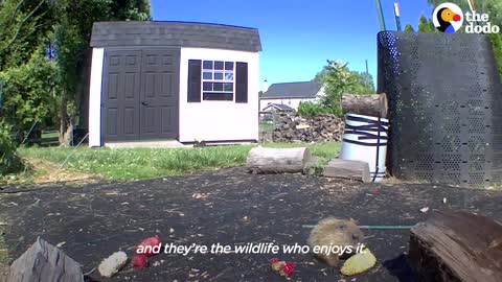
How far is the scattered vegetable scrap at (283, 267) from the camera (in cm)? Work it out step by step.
Edges: (270, 264), (294, 270)
Actual span ≈ 16.0 cm
Span in the image = √((294 - 270)² + (270 - 264)²) = 25 px
Focal length ≈ 470 px
Depth = focal length · actual span / span in the image = 470 · 16.0 / 25 = 300.8 cm
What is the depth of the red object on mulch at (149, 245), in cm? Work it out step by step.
Edges: (136, 247), (160, 247)
Actual span ≈ 17.2 cm
Span in the image = 160 - 136 = 24 px
Depth = focal length · actual span / span in the image = 470 · 17.2 / 24 = 336.8 cm
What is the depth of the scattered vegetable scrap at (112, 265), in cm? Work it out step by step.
Edges: (99, 273), (127, 254)
Actual span ≈ 22.5 cm
Span in the image = √((127 - 99)² + (273 - 254)²) = 34 px
Depth = focal length · actual span / span in the image = 470 · 22.5 / 34 = 311.0 cm
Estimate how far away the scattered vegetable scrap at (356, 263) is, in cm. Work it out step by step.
Edges: (341, 273), (374, 254)
Actual span ≈ 24.3 cm
Span in the image = √((374 - 341)² + (273 - 254)²) = 38 px
Depth = focal length · actual span / span in the image = 470 · 24.3 / 38 = 300.6 cm
